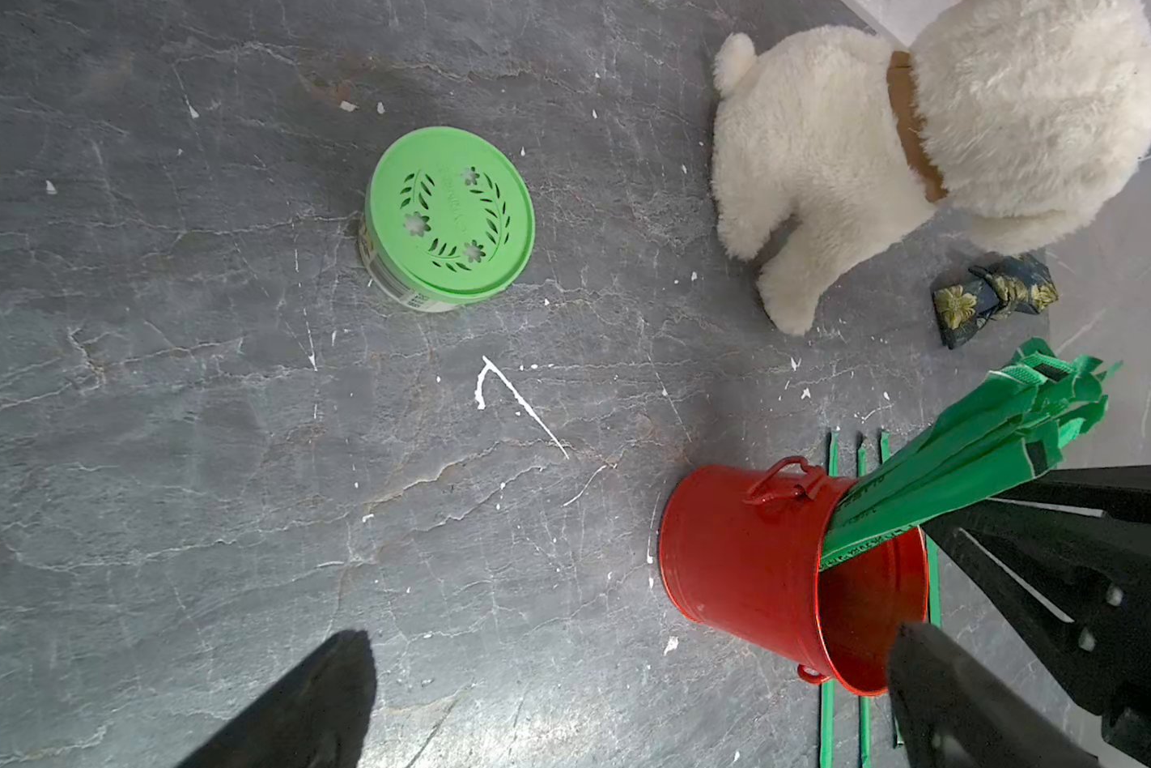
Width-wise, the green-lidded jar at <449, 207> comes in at 6.7 cm.
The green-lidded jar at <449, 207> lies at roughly 22.2 cm from the camera.
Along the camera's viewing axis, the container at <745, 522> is 27.7 cm out.
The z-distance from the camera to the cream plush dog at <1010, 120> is 26.9 cm.
